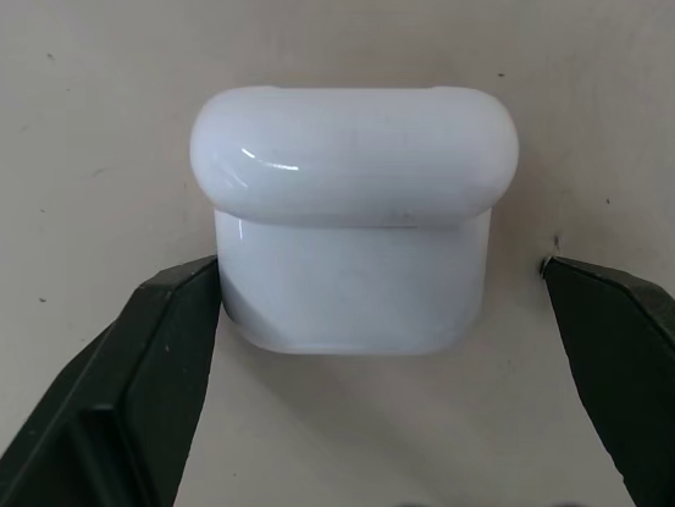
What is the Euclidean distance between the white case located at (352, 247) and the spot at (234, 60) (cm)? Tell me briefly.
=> I'd say 4.4 cm.
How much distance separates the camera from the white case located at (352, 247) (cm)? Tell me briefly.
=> About 8.4 cm.
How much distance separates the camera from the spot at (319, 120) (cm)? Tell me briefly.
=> The depth is 6.9 cm.
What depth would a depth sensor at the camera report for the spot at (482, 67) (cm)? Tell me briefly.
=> Close to 9.3 cm.
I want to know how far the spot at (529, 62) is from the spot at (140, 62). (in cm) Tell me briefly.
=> Around 7.6 cm, point to point.
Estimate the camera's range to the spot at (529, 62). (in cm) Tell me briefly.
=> Roughly 9.3 cm.
